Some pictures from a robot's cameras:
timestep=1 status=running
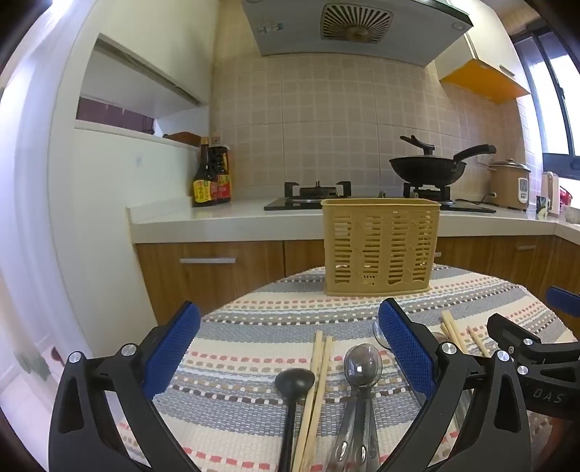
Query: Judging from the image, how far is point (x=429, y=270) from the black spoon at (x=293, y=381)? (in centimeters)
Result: A straight line from point (x=429, y=270) to the black spoon at (x=293, y=381) would be 27.3 centimetres long.
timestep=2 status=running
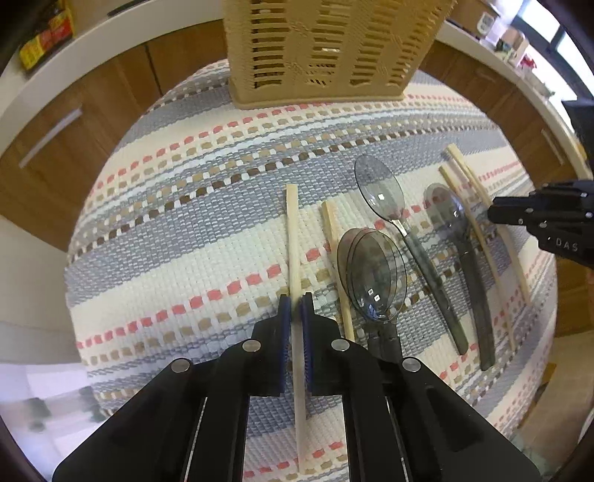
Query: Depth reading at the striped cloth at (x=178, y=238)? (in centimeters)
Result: The camera is separated from the striped cloth at (x=178, y=238) by 13.6 centimetres.
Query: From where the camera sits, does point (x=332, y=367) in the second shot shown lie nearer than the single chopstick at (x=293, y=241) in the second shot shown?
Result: yes
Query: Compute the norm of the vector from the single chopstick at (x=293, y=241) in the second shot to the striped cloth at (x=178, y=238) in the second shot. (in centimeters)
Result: Between the single chopstick at (x=293, y=241) in the second shot and the striped cloth at (x=178, y=238) in the second shot, the distance is 7.6 centimetres.
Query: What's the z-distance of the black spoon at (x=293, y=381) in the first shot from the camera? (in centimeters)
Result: The distance from the camera to the black spoon at (x=293, y=381) in the first shot is 18.0 centimetres.
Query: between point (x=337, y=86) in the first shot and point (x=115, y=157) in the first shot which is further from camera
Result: Seen from the camera, of point (x=337, y=86) in the first shot and point (x=115, y=157) in the first shot the further one is point (x=337, y=86) in the first shot.
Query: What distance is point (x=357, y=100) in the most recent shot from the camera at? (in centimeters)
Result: The distance between the lens and point (x=357, y=100) in the most recent shot is 18.6 centimetres.
